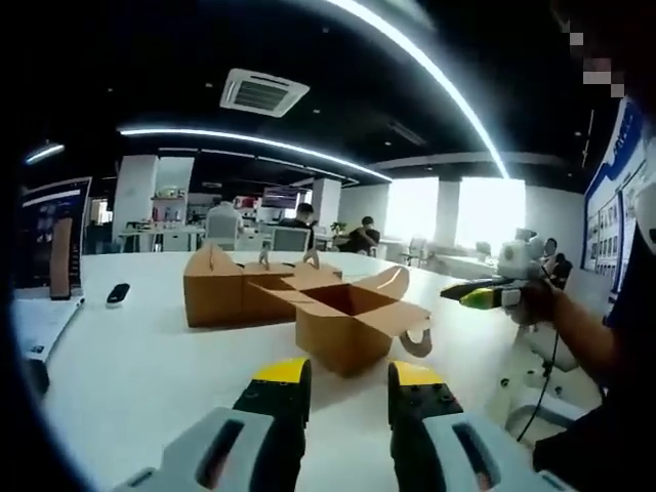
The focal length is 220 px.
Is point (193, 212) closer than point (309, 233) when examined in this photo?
No

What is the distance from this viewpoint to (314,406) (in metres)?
0.17

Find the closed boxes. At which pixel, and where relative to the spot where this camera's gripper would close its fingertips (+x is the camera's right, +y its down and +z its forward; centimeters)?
(232, 287), offset (-17.1, -1.3, 17.7)

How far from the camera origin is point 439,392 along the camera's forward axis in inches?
3.01

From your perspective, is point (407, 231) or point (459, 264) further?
point (407, 231)

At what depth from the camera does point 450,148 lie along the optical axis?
324.7 cm

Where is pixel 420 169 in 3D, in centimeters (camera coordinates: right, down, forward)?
(178.1, -219.0, 447.3)

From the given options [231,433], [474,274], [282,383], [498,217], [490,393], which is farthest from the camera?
[498,217]

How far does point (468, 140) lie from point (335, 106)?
2273 mm

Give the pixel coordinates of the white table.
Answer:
(133, 379)

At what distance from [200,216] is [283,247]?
3957mm

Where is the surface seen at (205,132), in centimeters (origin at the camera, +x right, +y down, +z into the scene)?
(-247.1, -233.1, 271.7)

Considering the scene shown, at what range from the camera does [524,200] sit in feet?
9.57

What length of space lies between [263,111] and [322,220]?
3.56 meters

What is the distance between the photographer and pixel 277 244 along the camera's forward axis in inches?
92.87

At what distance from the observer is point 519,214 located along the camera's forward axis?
9.950 ft

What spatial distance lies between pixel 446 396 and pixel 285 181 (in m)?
6.42

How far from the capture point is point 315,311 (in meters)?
0.20

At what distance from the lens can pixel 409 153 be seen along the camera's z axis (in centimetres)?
386.1
